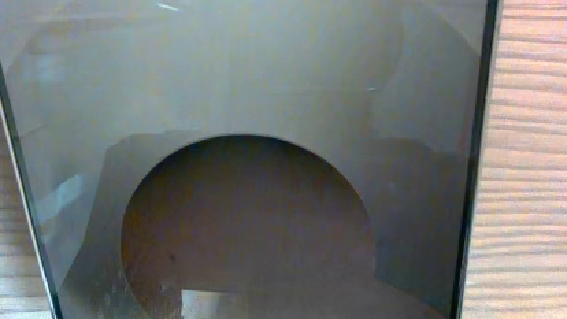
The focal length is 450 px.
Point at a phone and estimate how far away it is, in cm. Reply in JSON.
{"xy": [243, 84], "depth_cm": 6.9}
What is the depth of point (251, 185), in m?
0.075
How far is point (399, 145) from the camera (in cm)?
7.3
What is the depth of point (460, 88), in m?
0.069
